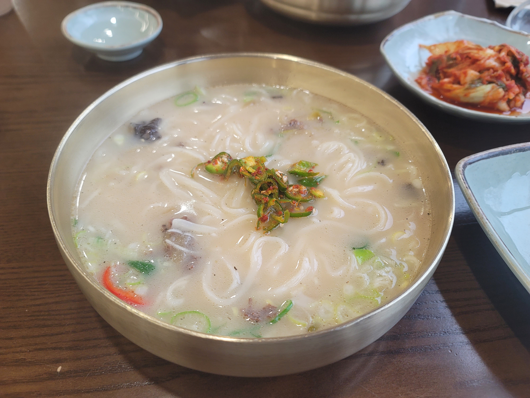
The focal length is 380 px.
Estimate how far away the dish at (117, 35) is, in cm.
38.6
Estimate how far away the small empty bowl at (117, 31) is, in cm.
38.6
